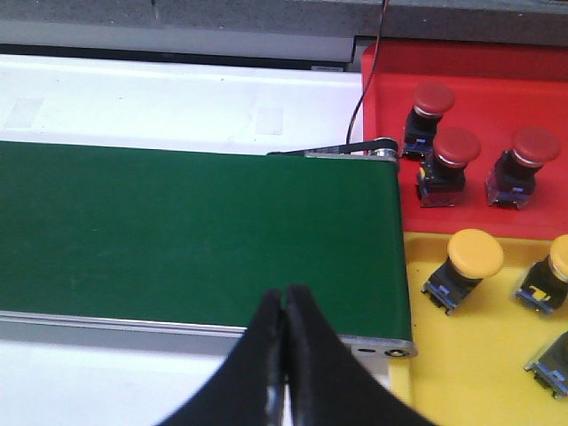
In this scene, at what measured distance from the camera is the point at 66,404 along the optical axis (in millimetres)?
330

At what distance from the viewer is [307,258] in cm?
31.8

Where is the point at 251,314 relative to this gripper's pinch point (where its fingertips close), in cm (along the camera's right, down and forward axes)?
(-2.3, 4.3, 17.9)

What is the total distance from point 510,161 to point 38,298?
0.385m

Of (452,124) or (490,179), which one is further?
(452,124)

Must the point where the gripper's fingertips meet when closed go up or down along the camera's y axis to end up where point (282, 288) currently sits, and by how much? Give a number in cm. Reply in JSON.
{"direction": "down", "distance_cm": 2.8}

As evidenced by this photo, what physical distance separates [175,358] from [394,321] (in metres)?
0.174

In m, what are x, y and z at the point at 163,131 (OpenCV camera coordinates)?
(-0.129, -0.078, 0.481)

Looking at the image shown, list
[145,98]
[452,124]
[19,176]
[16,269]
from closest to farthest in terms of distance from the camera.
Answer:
1. [16,269]
2. [19,176]
3. [452,124]
4. [145,98]

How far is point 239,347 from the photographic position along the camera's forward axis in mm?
83

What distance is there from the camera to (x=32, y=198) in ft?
1.148

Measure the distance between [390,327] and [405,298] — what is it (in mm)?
24

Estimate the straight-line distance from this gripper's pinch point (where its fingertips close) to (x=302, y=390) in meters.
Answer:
0.047

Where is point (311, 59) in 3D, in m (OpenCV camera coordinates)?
(0.036, -0.174, 0.529)

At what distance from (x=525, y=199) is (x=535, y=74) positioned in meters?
0.193

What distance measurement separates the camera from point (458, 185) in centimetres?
38.8

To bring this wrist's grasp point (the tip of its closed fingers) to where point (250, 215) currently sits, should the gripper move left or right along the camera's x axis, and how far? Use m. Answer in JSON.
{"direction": "left", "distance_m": 0.027}

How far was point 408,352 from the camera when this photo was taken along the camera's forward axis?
28.8cm

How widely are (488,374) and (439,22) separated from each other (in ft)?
1.114

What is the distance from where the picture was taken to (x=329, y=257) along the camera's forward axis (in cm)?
31.8

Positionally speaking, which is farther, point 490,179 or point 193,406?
point 490,179

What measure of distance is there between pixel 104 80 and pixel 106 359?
333 mm

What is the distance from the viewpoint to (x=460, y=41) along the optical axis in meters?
0.480

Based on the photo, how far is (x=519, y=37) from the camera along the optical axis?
0.462m

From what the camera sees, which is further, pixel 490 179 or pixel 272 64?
pixel 272 64

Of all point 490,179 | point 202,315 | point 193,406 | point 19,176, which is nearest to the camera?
point 193,406

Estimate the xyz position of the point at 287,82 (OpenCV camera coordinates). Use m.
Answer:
(0.008, -0.143, 0.521)
